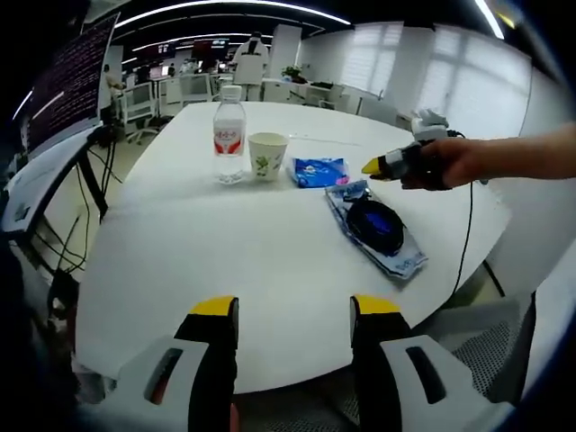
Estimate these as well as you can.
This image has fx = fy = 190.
[request] From where this photo was taken, how far away is the paper cup at column 268, row 146?
[reply] 30.4 centimeters
[request] I'm about to grab the paper cup at column 268, row 146. How wide is it?
[reply] 5.8 centimeters
[request] Out of the small blue packet at column 327, row 171 and the bottle at column 230, row 116, which is closer in?
[reply] The bottle
